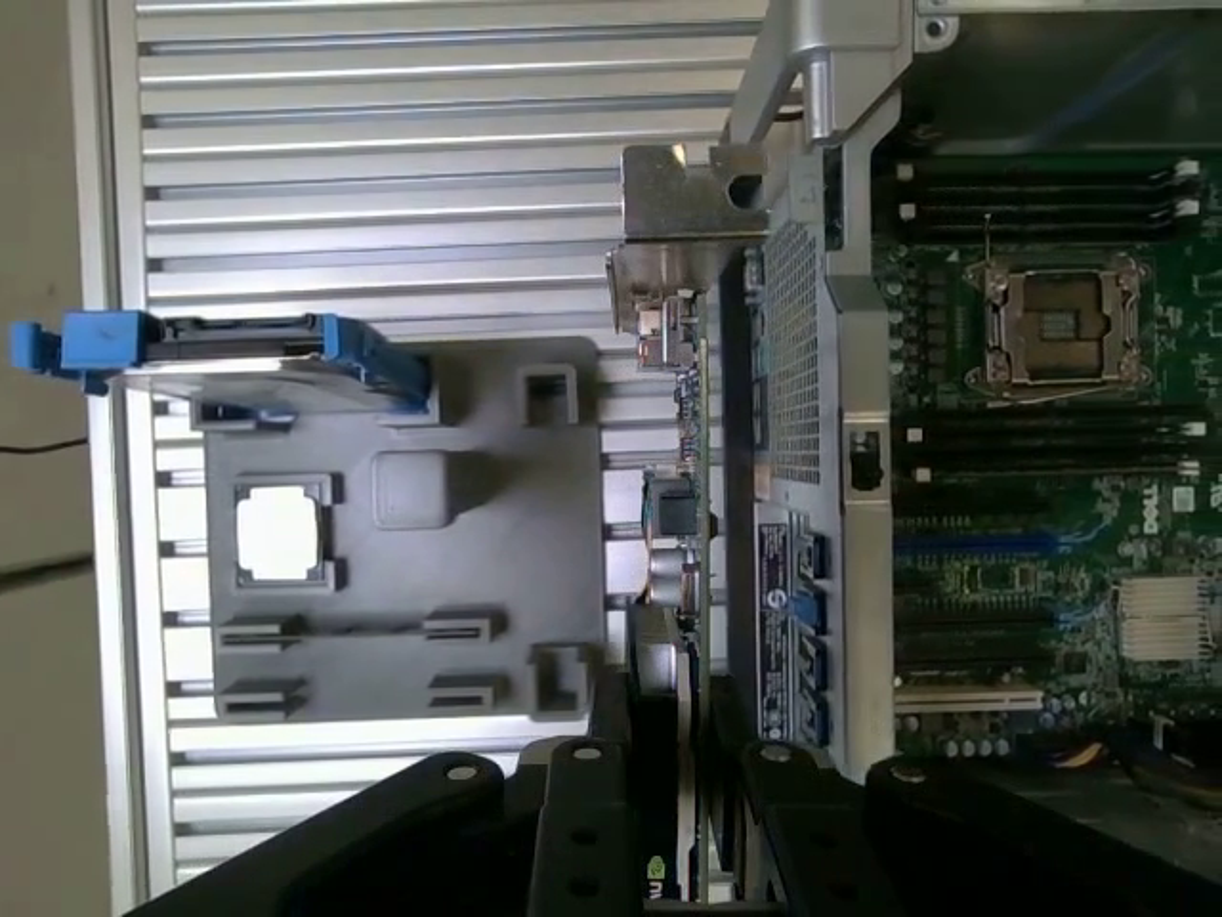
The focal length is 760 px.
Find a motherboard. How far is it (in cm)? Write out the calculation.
Pixel: (1051, 285)
Edge pixels: (1048, 157), (1048, 761)
Size in pixels = 761 - 157 = 604 px
Actual size ~ 31.7 cm
Distance from the camera = focal length * actual size / size in pixels = 760 * 31.7 / 604 = 39.9 cm
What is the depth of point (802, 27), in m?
0.251
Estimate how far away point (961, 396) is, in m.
0.399
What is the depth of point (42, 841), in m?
1.268
